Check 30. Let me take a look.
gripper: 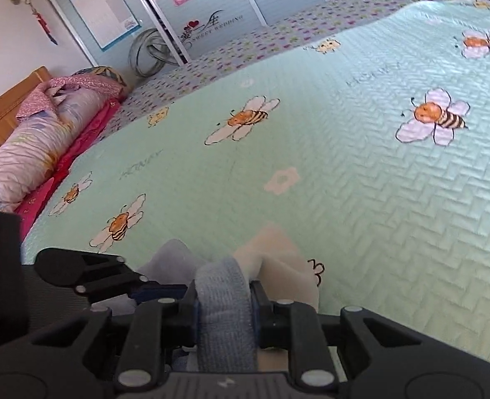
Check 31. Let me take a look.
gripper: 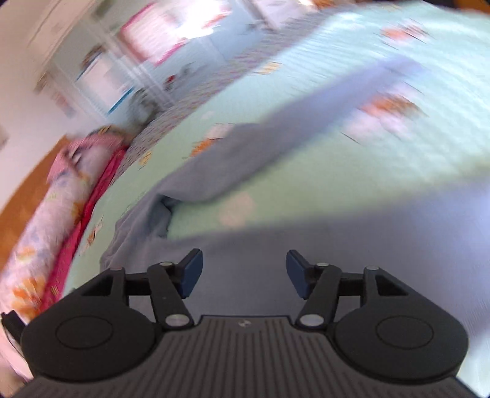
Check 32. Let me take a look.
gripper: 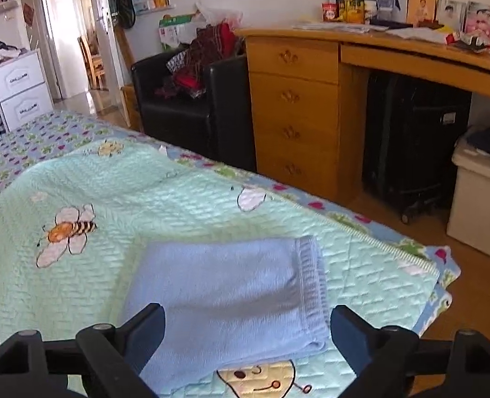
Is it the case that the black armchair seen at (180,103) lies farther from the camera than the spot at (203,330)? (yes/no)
Yes.
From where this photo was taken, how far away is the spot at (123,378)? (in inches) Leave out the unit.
2.5
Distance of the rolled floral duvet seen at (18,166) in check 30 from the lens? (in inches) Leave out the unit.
33.7
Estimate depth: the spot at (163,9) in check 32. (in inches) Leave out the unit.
84.0
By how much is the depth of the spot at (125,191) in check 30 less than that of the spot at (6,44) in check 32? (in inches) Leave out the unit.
45.0
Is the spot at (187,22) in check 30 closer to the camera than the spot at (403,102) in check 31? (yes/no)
No.
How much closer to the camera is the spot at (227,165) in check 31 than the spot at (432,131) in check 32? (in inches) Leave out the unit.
26.0
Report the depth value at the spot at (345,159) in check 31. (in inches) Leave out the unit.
9.2
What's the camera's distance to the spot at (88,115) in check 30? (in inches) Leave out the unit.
50.8
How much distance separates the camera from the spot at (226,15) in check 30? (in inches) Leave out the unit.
81.6
